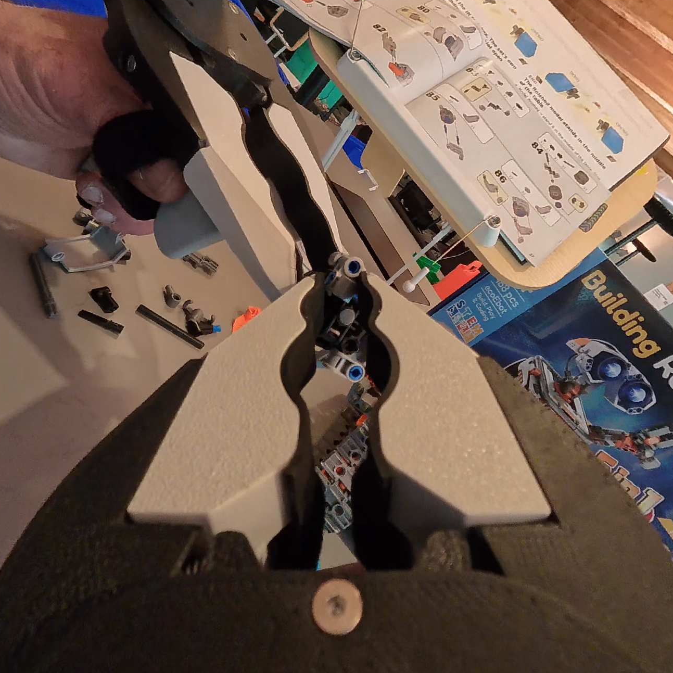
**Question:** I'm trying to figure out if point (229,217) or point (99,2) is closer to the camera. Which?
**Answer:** Point (229,217), by the look of it.

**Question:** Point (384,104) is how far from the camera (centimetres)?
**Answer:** It's 35.1 cm away.

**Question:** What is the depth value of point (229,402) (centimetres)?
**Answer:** Around 8.3 cm.

